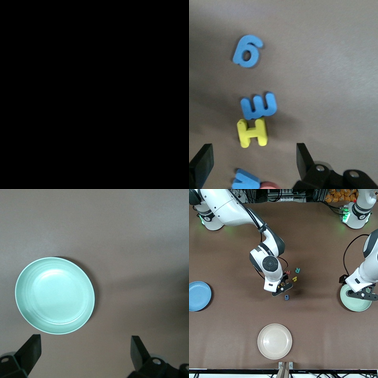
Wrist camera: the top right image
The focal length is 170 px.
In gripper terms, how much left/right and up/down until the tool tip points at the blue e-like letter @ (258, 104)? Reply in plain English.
Just 0.1 inches right and 1.5 inches up.
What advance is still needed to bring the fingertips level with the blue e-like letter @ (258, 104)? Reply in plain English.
It's 0.7 inches.
